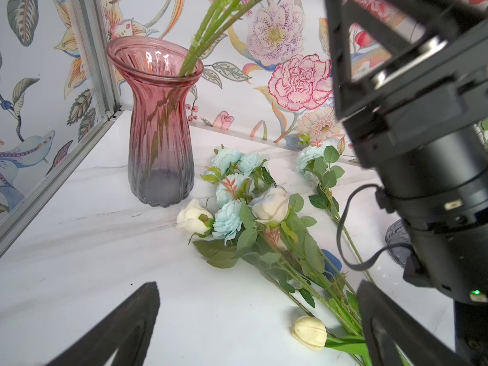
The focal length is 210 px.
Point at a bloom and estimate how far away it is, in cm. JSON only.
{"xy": [274, 37], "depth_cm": 42.9}
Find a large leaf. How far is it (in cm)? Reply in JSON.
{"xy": [26, 81], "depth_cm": 31.3}
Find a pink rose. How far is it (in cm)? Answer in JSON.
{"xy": [299, 84], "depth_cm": 49.2}
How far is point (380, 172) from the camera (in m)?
0.131
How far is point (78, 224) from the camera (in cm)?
29.3
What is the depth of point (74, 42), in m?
0.387
